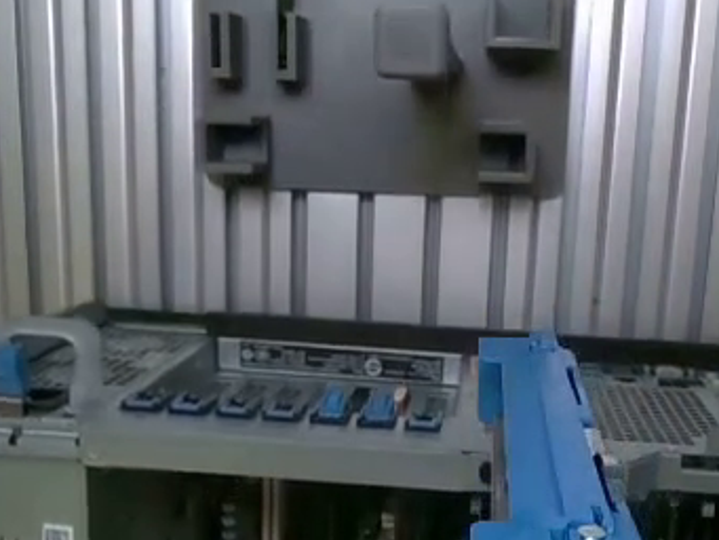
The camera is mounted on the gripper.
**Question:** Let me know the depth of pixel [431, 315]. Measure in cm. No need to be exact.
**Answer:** Its depth is about 50 cm.

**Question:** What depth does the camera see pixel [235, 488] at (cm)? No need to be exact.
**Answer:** I'd estimate 51 cm.

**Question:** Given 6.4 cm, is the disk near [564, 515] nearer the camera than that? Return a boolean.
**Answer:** False

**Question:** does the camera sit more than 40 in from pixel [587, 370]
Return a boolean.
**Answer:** False

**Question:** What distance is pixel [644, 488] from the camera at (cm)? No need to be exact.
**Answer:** It's about 33 cm away.

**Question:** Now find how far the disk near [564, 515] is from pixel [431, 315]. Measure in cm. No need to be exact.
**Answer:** I get 36 cm.

